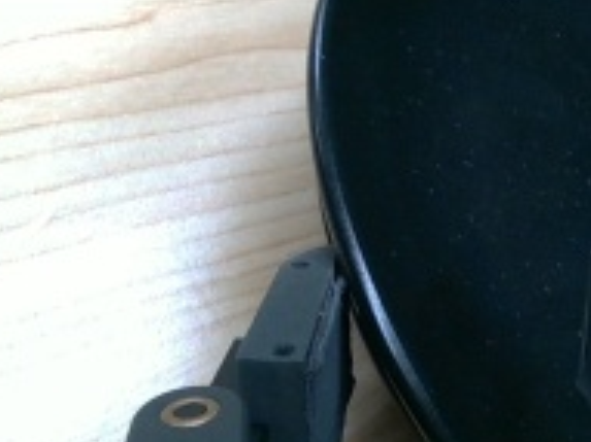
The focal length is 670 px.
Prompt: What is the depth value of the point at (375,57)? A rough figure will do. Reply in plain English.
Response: The point at (375,57) sits about 0.15 m away.

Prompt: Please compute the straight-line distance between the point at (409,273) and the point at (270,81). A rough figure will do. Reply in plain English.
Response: roughly 0.08 m

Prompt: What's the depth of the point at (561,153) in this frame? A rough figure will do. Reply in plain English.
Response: Its depth is about 0.17 m.

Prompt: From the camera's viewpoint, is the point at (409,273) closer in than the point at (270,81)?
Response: Yes

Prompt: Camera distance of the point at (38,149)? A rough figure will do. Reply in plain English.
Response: I'd estimate 0.16 m.

